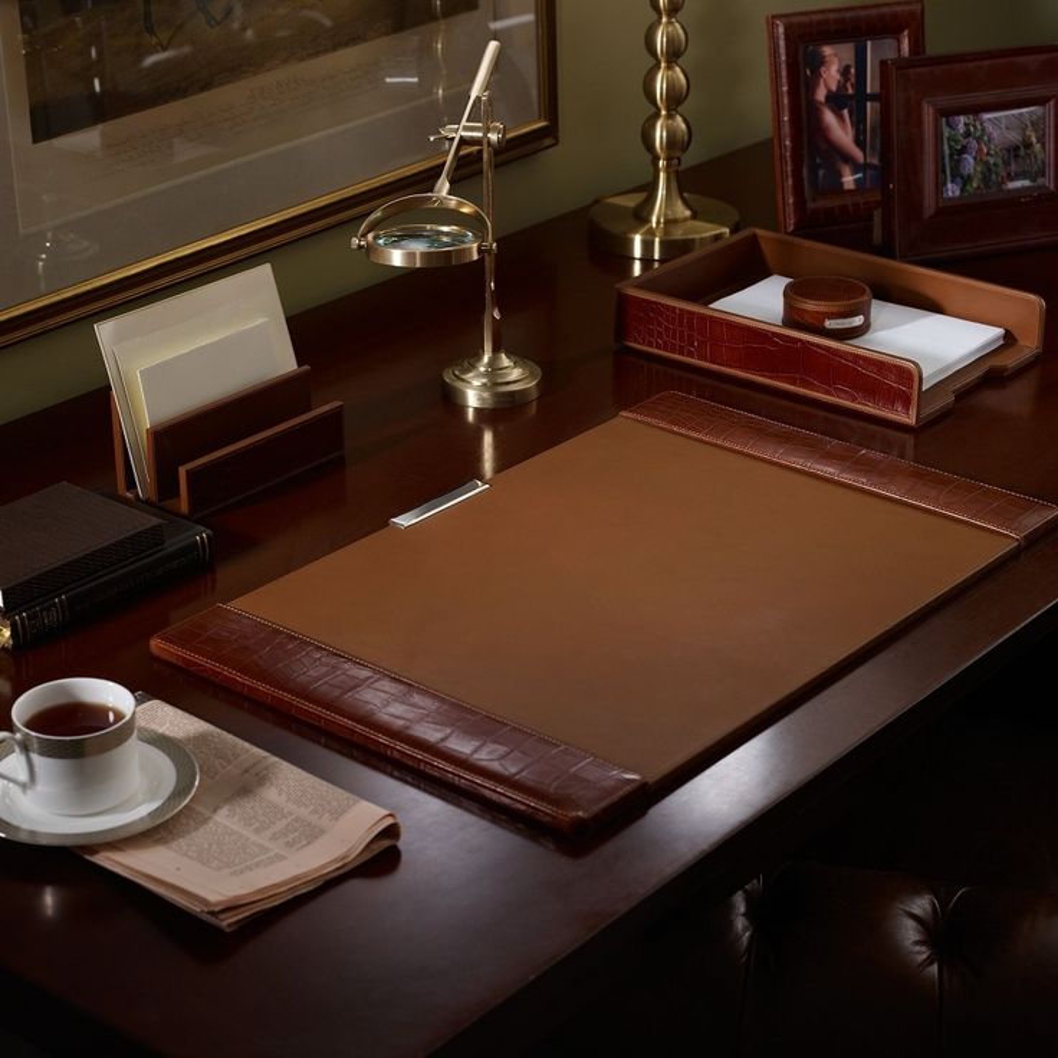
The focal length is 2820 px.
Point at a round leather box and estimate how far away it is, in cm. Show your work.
Position in the image: (827, 306)
Endpoints: (782, 299), (870, 311)
Apparent span = sqrt((870 - 782)**2 + (311 - 299)**2) = 89 px
Actual span ~ 7.6 cm
Depth = focal length * actual span / apparent span = 2820 * 7.6 / 89 = 240.8 cm
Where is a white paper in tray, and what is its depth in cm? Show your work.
Position in the image: (887, 331)
Endpoints: (712, 302), (999, 345)
Apparent span = sqrt((999 - 712)**2 + (345 - 302)**2) = 290 px
Actual span ~ 25.3 cm
Depth = focal length * actual span / apparent span = 2820 * 25.3 / 290 = 246.0 cm
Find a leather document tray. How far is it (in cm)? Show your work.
Position in the image: (801, 352)
Endpoints: (617, 304), (1040, 350)
Apparent span = sqrt((1040 - 617)**2 + (350 - 304)**2) = 425 px
Actual span ~ 37.0 cm
Depth = focal length * actual span / apparent span = 2820 * 37.0 / 425 = 245.5 cm
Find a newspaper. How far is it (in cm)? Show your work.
Position in the image: (245, 830)
Endpoints: (81, 850), (397, 833)
Apparent span = sqrt((397 - 81)**2 + (850 - 833)**2) = 316 px
Actual span ~ 20.6 cm
Depth = focal length * actual span / apparent span = 2820 * 20.6 / 316 = 183.8 cm
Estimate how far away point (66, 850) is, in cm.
184.5
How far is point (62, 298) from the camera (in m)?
2.385
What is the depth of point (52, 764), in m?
1.834
